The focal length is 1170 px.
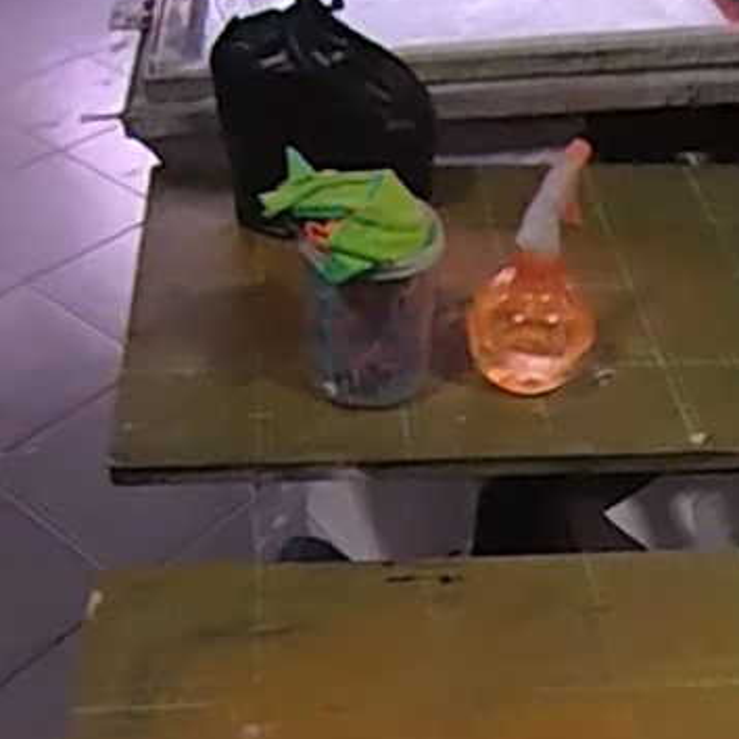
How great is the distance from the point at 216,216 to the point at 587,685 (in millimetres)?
538

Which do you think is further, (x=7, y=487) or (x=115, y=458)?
(x=7, y=487)

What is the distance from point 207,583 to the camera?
0.701 meters

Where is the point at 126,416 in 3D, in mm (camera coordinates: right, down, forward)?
(-170, 33, 827)

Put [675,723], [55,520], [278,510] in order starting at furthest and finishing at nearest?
[55,520] > [278,510] > [675,723]

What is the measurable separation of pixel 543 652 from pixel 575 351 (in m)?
0.236

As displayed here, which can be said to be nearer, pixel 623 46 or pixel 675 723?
pixel 675 723

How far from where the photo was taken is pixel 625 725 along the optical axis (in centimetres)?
62.6

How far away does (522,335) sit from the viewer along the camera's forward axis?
0.820 m

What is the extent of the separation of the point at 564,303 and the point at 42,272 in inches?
78.19

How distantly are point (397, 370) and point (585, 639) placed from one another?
0.231 metres

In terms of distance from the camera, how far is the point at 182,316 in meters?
0.937

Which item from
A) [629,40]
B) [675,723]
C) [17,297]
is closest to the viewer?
[675,723]

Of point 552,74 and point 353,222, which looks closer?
point 353,222

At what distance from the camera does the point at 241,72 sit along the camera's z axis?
909mm

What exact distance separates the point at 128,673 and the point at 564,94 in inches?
27.33

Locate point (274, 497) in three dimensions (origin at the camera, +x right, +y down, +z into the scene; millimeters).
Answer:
(-117, 158, 1449)

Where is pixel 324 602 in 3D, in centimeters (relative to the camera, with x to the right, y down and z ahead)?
(-2.6, 13.7, 68.9)

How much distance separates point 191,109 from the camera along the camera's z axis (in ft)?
3.691

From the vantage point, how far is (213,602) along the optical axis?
68.4cm

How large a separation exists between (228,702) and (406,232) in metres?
0.310

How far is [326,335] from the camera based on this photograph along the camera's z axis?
0.799 meters

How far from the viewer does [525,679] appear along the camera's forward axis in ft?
2.137
